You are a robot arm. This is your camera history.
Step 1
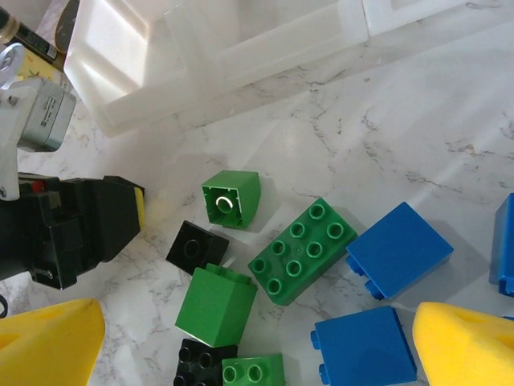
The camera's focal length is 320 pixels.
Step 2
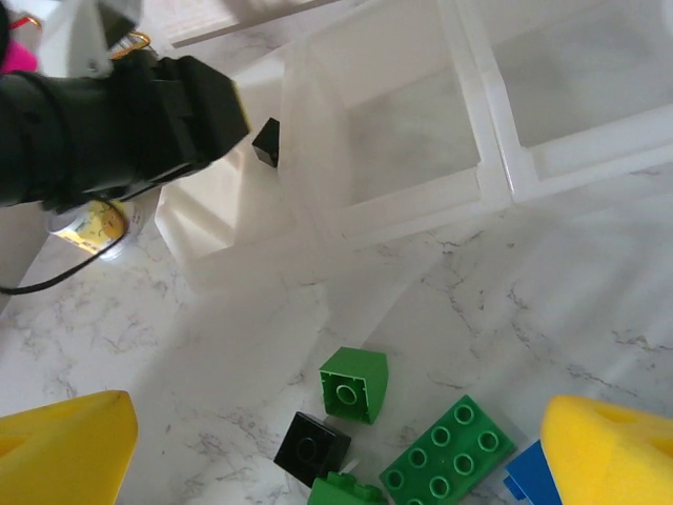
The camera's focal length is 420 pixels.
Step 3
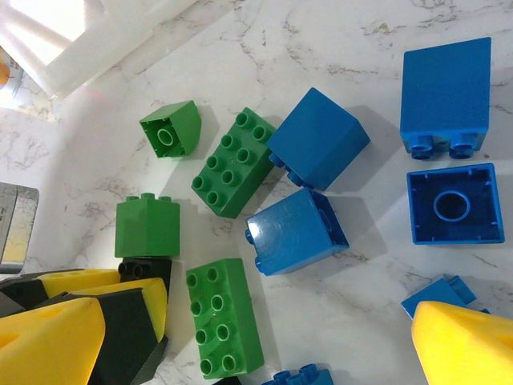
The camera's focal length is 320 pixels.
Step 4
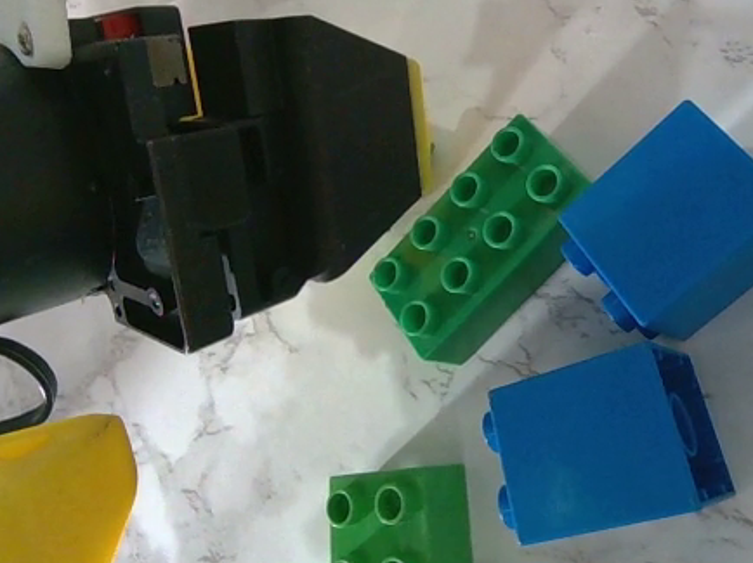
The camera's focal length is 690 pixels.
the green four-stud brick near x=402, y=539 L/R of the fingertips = left
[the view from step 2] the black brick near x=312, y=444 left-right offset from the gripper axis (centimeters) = left: 1.5
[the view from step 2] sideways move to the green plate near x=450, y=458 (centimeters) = right: 5.5
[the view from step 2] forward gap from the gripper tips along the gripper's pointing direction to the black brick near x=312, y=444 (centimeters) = 10.0
